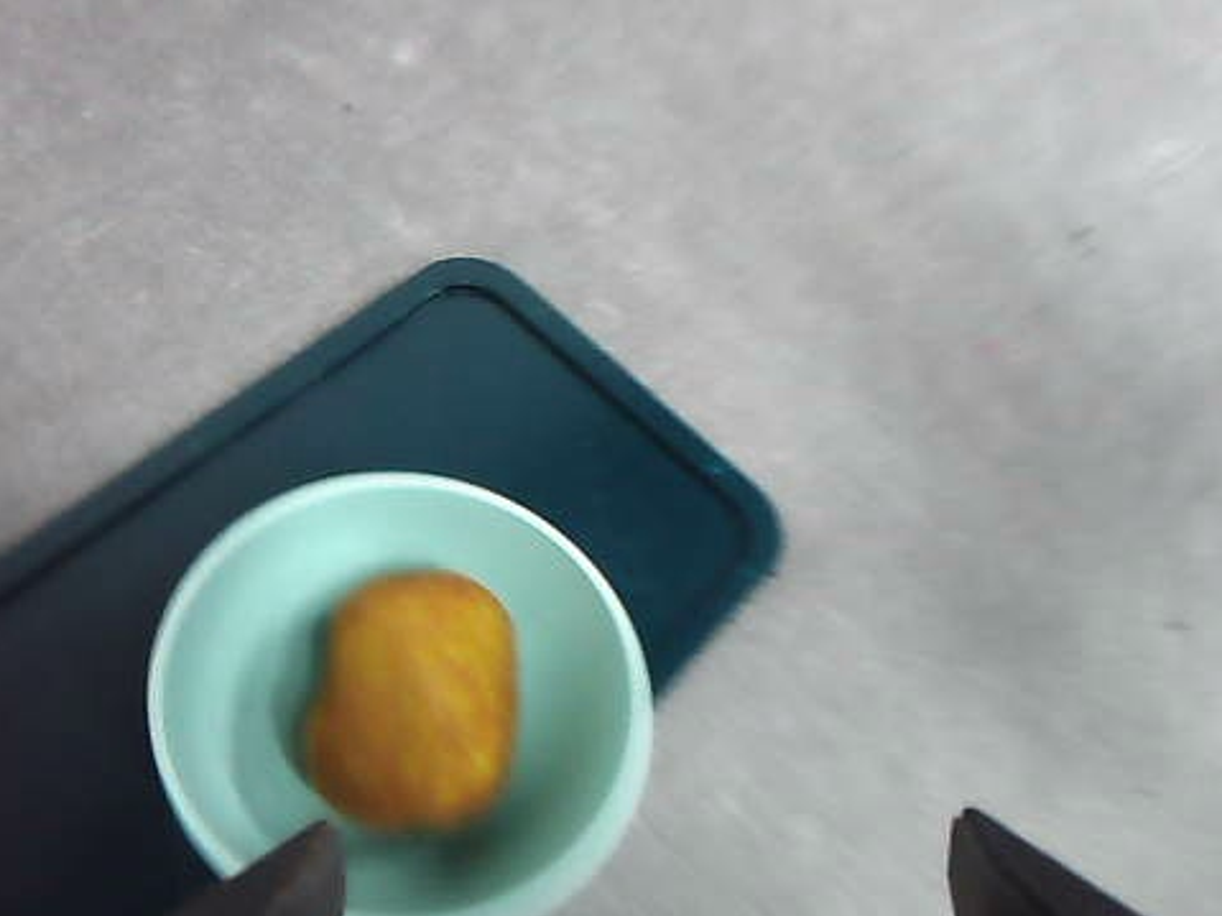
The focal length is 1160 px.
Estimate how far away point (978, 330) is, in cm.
49.0
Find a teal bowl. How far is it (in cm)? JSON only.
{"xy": [225, 626], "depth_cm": 30.5}
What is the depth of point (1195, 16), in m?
0.652
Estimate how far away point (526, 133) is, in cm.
46.8
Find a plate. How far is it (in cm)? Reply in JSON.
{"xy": [575, 812], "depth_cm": 30.4}
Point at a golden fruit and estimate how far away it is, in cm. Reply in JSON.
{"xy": [409, 695], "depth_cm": 30.2}
